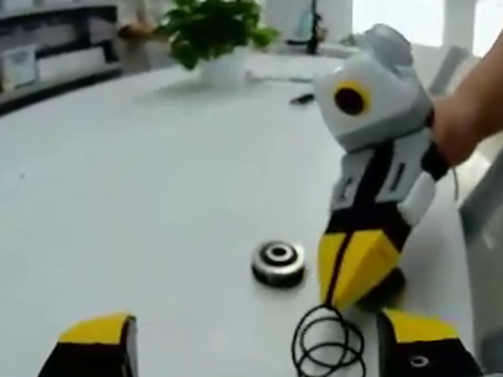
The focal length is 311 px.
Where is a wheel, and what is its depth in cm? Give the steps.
Pixel: (280, 263)
Edge pixels: (252, 263), (305, 263)
Apparent size = 305 − 252 = 53 px
Real size ≈ 4.0 cm
Depth = focal length × real size / apparent size = 311 × 4.0 / 53 = 23.5 cm
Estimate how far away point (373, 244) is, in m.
0.160
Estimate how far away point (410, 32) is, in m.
4.115
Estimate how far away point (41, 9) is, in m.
1.536
